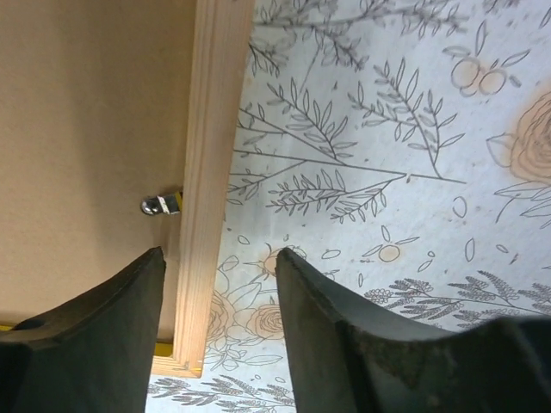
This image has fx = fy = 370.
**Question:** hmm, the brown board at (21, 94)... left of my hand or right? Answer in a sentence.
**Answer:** Pretty sure it's left.

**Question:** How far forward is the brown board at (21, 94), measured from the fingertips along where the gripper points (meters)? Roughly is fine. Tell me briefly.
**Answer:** Roughly 0.03 m ahead of the tips.

